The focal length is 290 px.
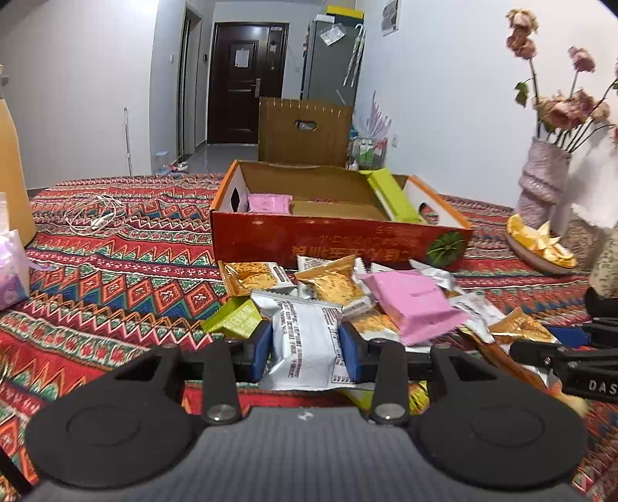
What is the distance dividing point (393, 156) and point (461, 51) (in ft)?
3.046

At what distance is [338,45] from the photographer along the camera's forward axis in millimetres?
2348

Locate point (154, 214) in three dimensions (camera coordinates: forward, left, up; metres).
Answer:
(0.425, 0.251, 0.070)

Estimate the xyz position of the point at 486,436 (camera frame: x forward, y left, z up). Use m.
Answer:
(0.043, -0.038, -0.038)

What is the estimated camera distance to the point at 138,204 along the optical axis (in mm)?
456

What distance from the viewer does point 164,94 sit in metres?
2.375

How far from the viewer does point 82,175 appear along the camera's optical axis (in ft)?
7.439

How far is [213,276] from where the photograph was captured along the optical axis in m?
0.311

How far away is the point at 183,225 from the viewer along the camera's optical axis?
40.2cm

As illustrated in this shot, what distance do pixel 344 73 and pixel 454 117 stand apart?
6.224 feet

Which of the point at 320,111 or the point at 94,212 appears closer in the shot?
the point at 94,212

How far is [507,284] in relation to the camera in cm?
36.0

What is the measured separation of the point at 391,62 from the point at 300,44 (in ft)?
9.039

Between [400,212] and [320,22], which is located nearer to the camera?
[400,212]

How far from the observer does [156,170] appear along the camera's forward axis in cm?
251.3

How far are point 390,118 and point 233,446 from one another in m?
2.188

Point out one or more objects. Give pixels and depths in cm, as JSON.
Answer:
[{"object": "silver-white packet", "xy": [305, 344], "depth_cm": 13.0}, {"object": "green packet", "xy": [394, 197], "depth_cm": 46.4}, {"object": "big pink packet", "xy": [413, 301], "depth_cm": 23.3}, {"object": "open orange cardboard box", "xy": [340, 241], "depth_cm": 32.4}]

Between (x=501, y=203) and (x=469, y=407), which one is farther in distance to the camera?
(x=501, y=203)
